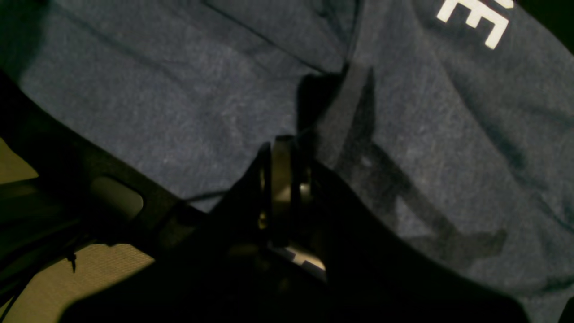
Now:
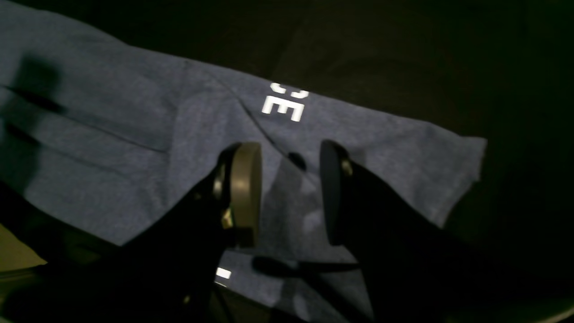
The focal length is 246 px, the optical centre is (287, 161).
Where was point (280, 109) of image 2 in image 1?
[469, 18]
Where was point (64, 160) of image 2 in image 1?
[81, 35]
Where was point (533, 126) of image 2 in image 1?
out of view
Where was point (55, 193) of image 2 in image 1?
[69, 88]
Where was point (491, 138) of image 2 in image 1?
out of view
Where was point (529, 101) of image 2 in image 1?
out of view
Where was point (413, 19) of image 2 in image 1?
out of view
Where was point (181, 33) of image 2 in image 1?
out of view
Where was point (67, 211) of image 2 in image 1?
[88, 121]
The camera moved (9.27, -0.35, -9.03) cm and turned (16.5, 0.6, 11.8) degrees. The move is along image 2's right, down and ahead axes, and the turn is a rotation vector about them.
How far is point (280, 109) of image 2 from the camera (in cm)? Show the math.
In image 1: (469, 18)
Lens distortion: small
Without the rotation = (469, 18) rotated by (-16.5, -0.6, -11.8) degrees = (421, 73)
Disparity in x = 421 - 280 = 141 px
Pixels from centre = 421 - 287 = 134 px
Depth = (focal length * move right - pixels from centre * move ahead) / disparity = (246 * 9.27 - 134 * (-9.03)) / 141 = (2280.42 - (-1210.02)) / 141 = 3490.44 / 141 = 24.8 cm
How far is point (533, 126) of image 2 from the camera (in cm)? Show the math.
In image 1: out of view, so can't triangulate
Depth ≈ 24.5 cm
